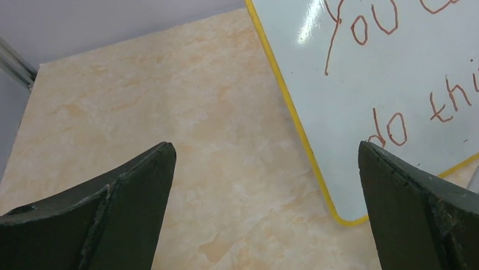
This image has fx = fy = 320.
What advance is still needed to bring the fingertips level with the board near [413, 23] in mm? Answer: Approx. 185 mm.
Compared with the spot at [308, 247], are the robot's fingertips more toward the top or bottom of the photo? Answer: Top.
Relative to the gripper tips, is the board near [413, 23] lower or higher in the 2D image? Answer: Higher.
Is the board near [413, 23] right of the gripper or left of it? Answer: Right.
